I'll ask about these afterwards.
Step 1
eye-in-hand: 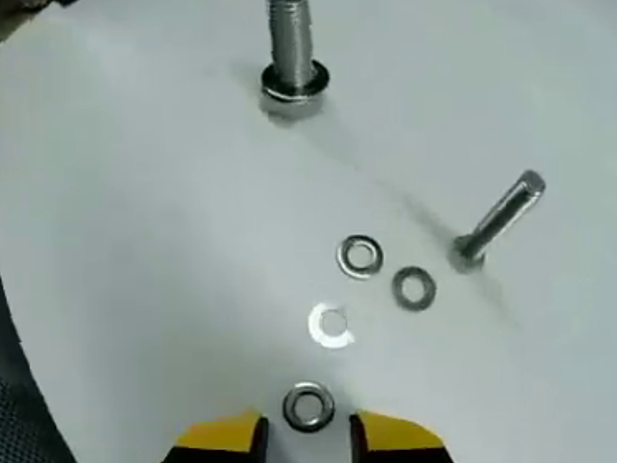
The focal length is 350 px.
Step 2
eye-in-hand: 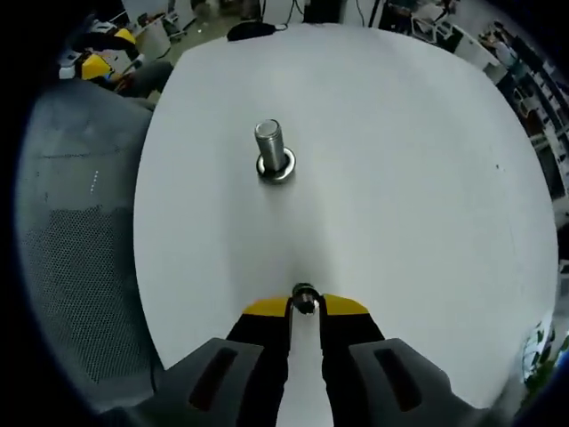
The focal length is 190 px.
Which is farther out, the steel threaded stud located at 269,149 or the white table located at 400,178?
The white table.

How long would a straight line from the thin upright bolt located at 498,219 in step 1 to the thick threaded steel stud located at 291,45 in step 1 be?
0.112 meters.

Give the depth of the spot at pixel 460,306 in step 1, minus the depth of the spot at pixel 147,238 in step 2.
-0.029 meters.

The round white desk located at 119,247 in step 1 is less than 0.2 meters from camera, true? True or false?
True.

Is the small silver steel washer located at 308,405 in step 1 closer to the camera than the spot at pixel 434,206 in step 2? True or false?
True.

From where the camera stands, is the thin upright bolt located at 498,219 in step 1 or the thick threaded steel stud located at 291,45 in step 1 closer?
The thin upright bolt.

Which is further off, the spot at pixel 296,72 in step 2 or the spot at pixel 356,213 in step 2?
The spot at pixel 296,72 in step 2.

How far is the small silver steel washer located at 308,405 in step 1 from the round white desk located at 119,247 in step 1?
0.109 meters.

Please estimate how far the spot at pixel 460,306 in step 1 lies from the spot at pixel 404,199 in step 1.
0.054 meters.

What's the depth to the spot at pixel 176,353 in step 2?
0.131 meters.

